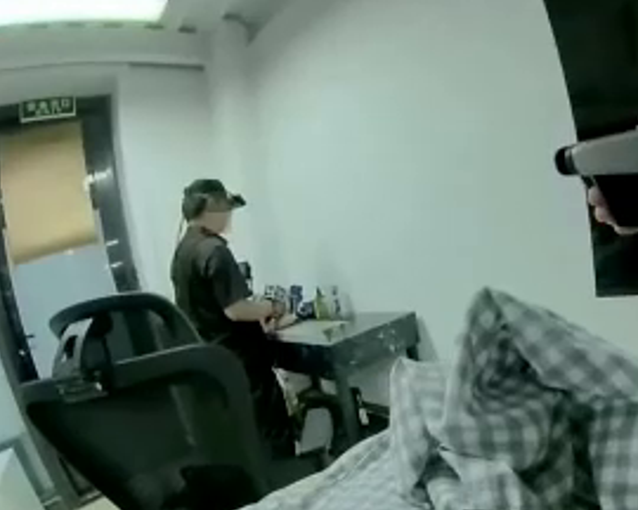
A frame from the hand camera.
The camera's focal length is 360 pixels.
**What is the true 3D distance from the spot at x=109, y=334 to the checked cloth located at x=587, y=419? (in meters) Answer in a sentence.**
The checked cloth located at x=587, y=419 lies at a distance from the spot at x=109, y=334 of about 0.72 metres.

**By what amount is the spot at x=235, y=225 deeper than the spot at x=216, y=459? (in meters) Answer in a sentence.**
From the camera, the spot at x=235, y=225 is more distant than the spot at x=216, y=459 by 1.70 metres.

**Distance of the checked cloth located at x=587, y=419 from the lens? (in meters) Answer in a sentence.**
Relative to the camera, the checked cloth located at x=587, y=419 sits at a depth of 0.19 metres.

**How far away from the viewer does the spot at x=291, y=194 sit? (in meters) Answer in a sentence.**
The estimated depth of the spot at x=291, y=194 from the camera is 2.24 metres.

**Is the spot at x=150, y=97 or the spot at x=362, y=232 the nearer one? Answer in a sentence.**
Comparing the spot at x=150, y=97 with the spot at x=362, y=232, the nearer to the camera is the spot at x=362, y=232.

